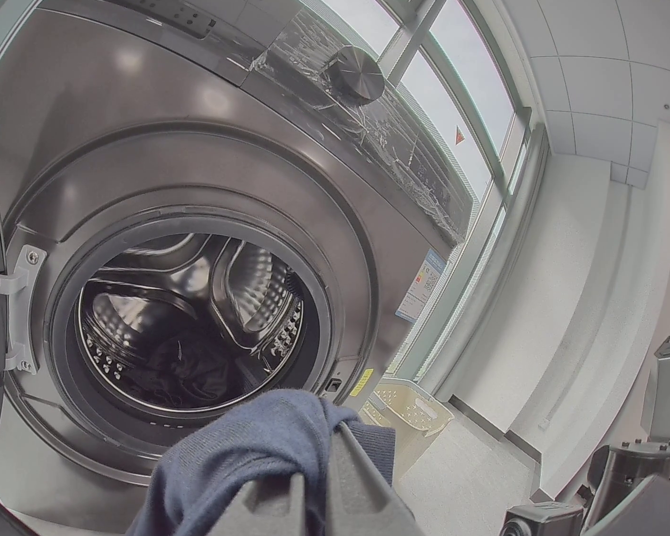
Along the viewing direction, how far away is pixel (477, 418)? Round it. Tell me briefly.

From the lens, pixel (477, 418) is about 6 feet away.

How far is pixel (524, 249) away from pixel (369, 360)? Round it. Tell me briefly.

A string stretched from pixel (524, 249) to pixel (369, 360) would measure 8 feet.

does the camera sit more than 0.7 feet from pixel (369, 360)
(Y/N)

Y

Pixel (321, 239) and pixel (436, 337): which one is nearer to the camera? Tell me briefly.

Between pixel (321, 239) and pixel (436, 337), the lens is nearest to pixel (321, 239).

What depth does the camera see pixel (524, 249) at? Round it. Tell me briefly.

From the lens, pixel (524, 249) is about 7 feet away.

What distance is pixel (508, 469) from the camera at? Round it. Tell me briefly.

In camera coordinates, pixel (508, 469) has a depth of 4 feet.

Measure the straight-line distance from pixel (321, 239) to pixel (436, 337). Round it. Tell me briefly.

In the real scene, pixel (321, 239) and pixel (436, 337) are separated by 6 feet, point to point.

